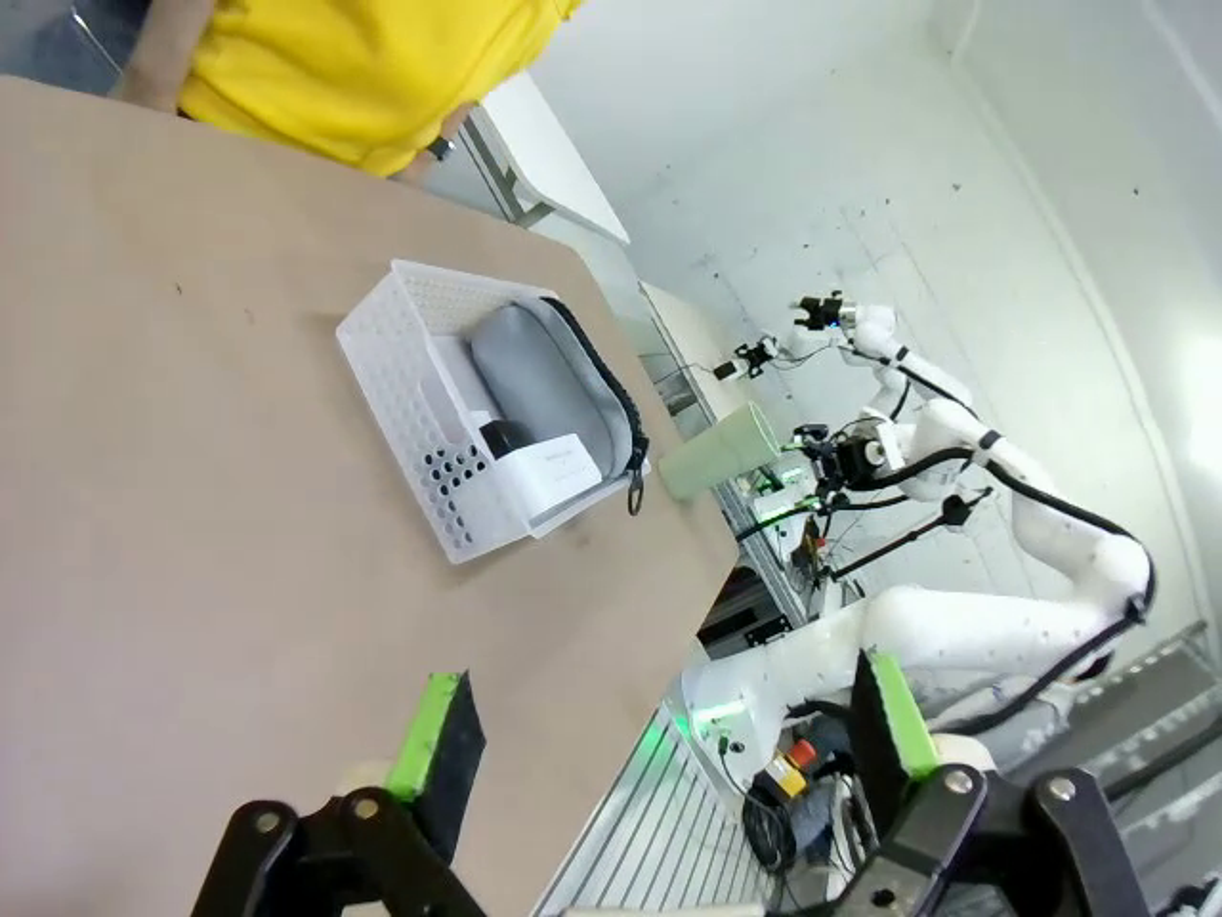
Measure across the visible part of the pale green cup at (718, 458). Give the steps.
Actual size ≈ 7.5 cm
Edges: (705, 431), (729, 479)
Size in pixels = sqrt((729 - 705)^2 + (479 - 431)^2) = 54 px
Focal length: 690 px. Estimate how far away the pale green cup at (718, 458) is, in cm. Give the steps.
Distance from the camera = focal length * actual size / size in pixels = 690 * 7.5 / 54 = 95.8 cm
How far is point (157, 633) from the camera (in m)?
0.256
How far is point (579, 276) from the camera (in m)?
1.087
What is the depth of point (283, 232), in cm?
46.6
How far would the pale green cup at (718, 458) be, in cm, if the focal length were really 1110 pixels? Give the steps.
Distance from the camera = focal length * actual size / size in pixels = 1110 * 7.5 / 54 = 154.2 cm
